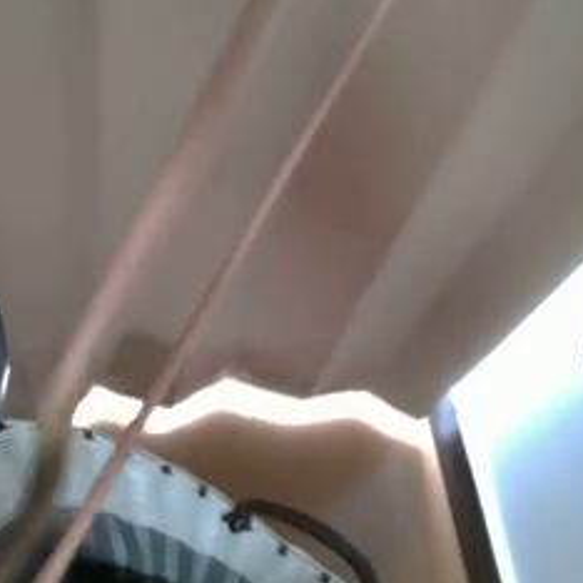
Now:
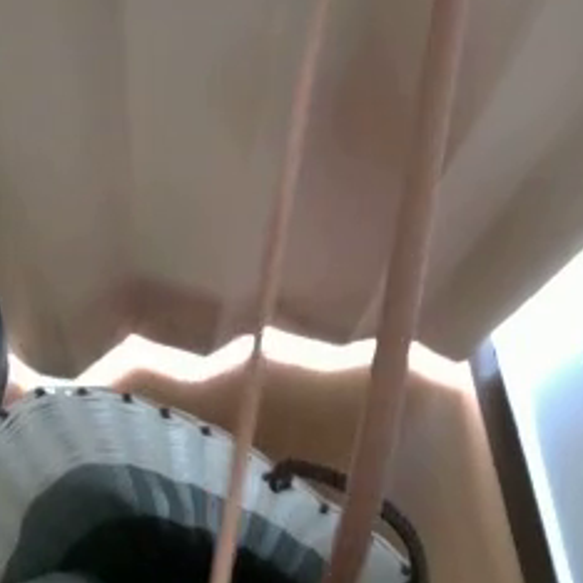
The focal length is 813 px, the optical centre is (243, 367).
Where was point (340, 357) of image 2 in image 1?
[301, 411]
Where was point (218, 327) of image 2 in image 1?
[180, 378]
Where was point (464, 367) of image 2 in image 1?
[424, 424]
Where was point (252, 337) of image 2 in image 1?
[214, 389]
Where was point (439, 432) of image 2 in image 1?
[398, 487]
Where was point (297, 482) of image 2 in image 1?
[256, 521]
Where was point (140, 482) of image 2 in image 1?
[98, 525]
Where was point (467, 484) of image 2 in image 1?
[426, 539]
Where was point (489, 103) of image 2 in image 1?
[445, 161]
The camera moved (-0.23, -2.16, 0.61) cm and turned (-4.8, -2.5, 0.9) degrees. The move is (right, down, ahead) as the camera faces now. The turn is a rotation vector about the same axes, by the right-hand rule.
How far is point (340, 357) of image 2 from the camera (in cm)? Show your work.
Same point in image 1: (301, 411)
Lens distortion: small
With the camera's turn undone = (301, 411) rotated by (4.8, 2.5, -0.9) degrees = (337, 342)
Parallax in y = 342 - 357 = -15 px
Pixels from centre = 342 - 367 = -25 px
Depth = (focal length × move down - pixels from centre × move ahead) / parallax = (813 × (-2.16) - (-25) × 0.61) / (-15) = (-1756.08 - (-15.25)) / (-15) = -1740.83 / (-15) = 116.1 cm
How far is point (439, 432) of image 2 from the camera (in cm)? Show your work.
Same point in image 1: (398, 487)
Lens distortion: small
With the camera's turn undone = (398, 487) rotated by (4.8, 2.5, -0.9) degrees = (435, 416)
Parallax in y = 416 - 432 = -16 px
Pixels from centre = 416 - 367 = 49 px
Depth = (focal length × move down - pixels from centre × move ahead) / parallax = (813 × (-2.16) - 49 × 0.61) / (-16) = (-1756.08 - 29.89) / (-16) = -1785.97 / (-16) = 111.6 cm
